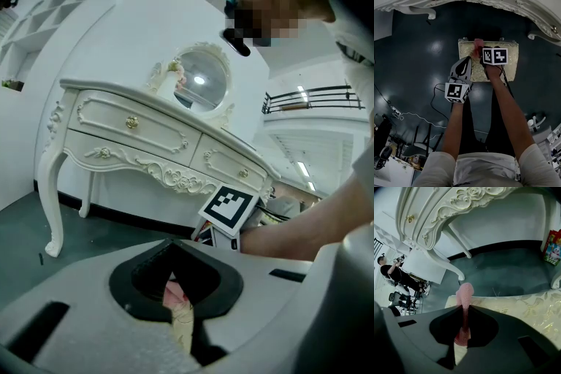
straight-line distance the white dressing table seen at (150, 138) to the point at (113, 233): 711mm
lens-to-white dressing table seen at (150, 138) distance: 274mm
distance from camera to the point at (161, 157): 311mm
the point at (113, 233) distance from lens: 632mm
